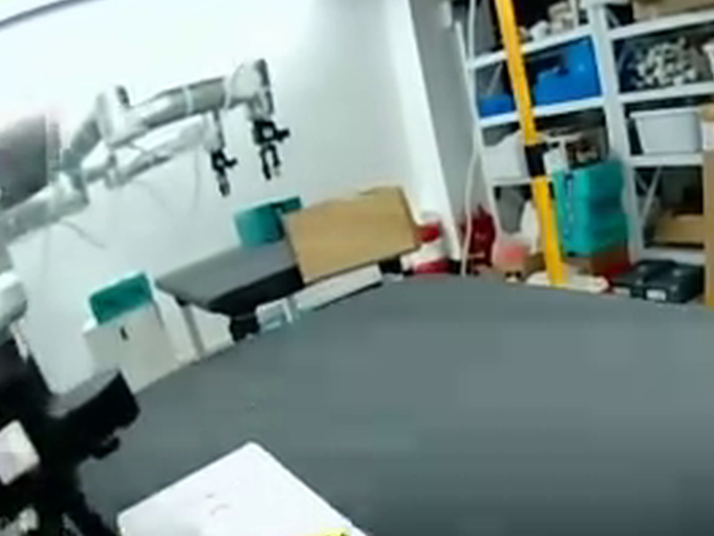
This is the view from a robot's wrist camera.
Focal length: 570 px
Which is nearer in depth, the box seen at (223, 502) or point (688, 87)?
the box seen at (223, 502)
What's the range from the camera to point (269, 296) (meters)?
1.57 metres
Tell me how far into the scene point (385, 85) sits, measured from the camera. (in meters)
3.88 metres
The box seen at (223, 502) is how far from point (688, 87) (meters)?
2.70 metres
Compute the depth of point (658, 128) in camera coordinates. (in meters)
2.54 metres
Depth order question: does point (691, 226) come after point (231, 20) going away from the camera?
no
